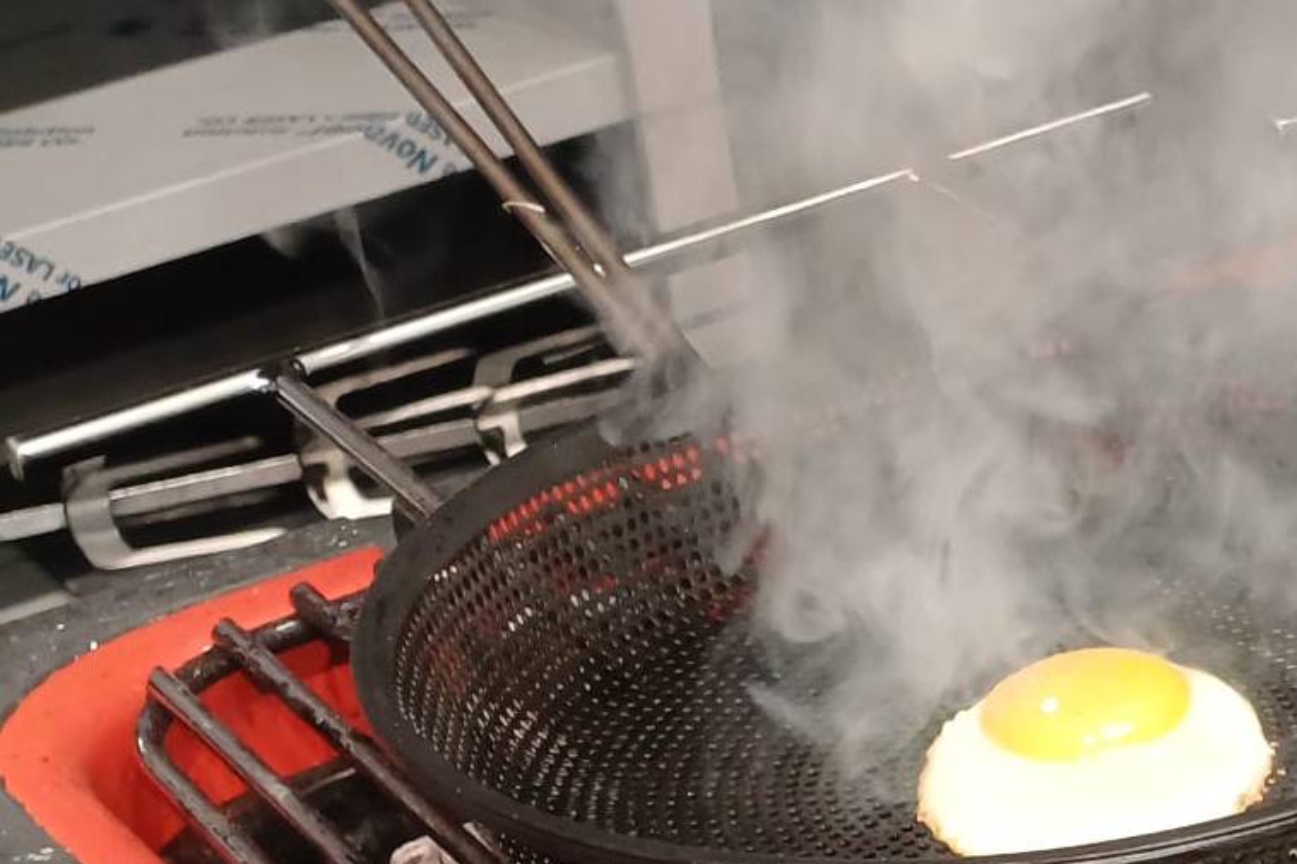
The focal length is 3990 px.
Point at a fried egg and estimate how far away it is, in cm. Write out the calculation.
Location: (1090, 755)
Opposite edges: (919, 787), (1260, 724)
Size in pixels = √((1260 − 919)² + (787 − 724)²) = 347 px
True size ≈ 8.1 cm
Distance from the camera = focal length × true size / size in pixels = 3990 × 8.1 / 347 = 93.1 cm
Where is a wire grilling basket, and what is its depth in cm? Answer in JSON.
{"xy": [818, 847], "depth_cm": 94.1}
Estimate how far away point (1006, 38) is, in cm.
131.4
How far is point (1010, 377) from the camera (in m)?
1.059
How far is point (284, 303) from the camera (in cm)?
131.8
